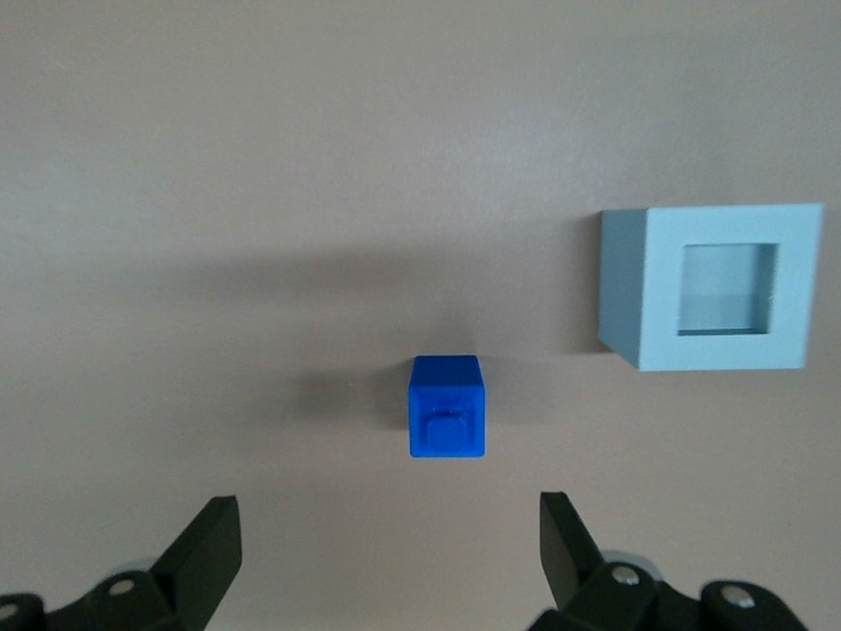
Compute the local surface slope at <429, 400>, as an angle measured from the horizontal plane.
Around 12 deg

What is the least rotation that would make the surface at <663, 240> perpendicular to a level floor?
Around 86 deg

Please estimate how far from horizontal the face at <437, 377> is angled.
Around 90 deg

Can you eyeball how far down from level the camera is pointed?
Around 79 deg

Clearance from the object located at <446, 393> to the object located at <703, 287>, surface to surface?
Around 8.2 cm

